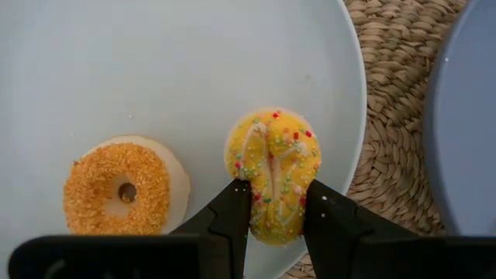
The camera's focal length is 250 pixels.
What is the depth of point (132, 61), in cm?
11.8
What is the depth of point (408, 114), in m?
0.13
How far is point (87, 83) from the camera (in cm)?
11.6
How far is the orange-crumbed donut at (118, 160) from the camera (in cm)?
9.0
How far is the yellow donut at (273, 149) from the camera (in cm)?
8.8
